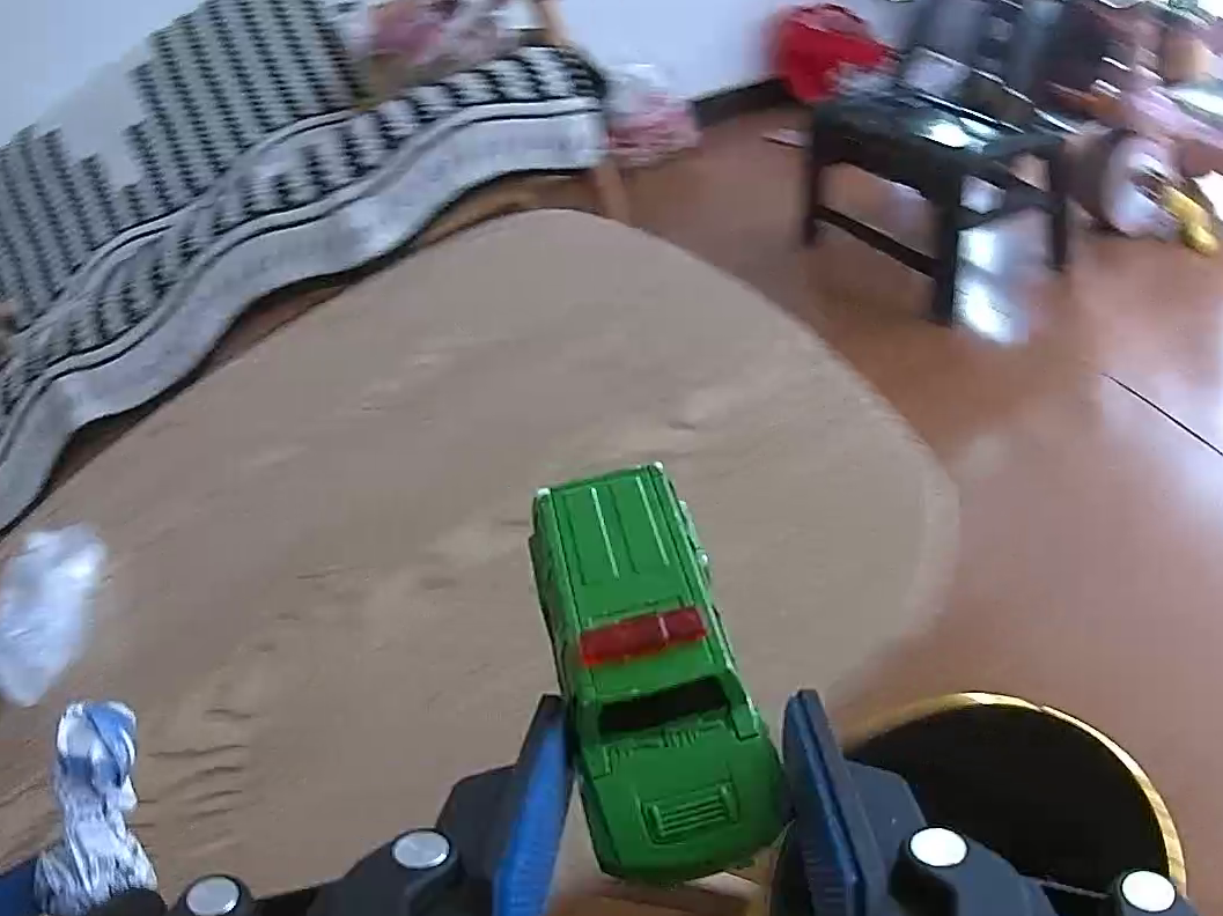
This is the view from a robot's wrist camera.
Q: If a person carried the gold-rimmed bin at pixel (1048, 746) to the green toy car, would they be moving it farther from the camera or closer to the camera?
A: Closer.
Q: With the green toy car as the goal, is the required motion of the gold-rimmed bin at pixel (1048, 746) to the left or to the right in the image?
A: Left.
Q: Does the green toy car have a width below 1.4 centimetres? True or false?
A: False.
